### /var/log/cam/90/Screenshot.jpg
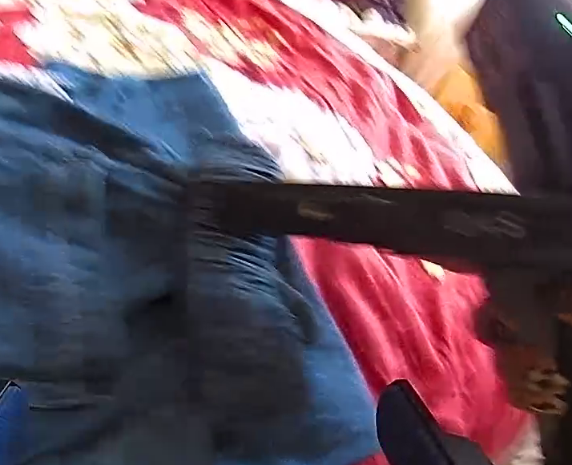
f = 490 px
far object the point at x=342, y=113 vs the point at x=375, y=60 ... the point at x=375, y=60
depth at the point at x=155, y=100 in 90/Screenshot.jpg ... 0.249m
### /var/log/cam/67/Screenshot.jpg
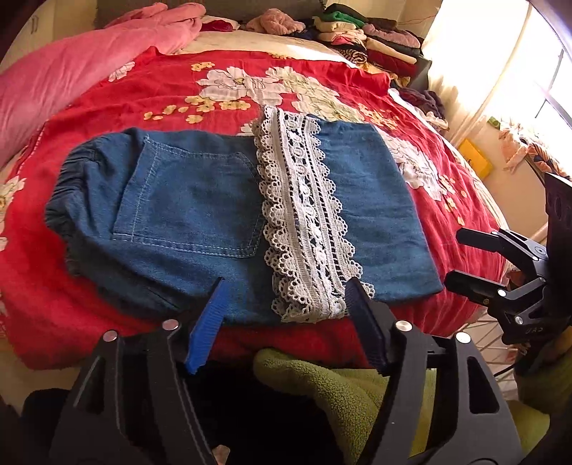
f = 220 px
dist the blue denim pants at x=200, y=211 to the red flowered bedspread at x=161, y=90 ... 0.273m
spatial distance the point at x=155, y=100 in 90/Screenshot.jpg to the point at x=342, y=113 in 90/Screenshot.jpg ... 0.196m
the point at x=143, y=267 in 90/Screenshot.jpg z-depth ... 0.165m
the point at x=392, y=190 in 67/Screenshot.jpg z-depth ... 0.218m
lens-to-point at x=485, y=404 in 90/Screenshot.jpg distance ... 0.287m
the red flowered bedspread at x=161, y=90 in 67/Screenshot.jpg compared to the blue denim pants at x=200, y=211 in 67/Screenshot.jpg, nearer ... the blue denim pants
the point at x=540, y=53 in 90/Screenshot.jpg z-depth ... 0.141m
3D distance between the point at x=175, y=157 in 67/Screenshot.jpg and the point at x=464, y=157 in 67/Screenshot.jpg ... 1.804m
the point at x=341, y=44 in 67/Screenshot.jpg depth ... 1.204m
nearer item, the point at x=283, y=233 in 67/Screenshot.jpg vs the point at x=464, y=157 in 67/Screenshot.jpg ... the point at x=283, y=233 in 67/Screenshot.jpg
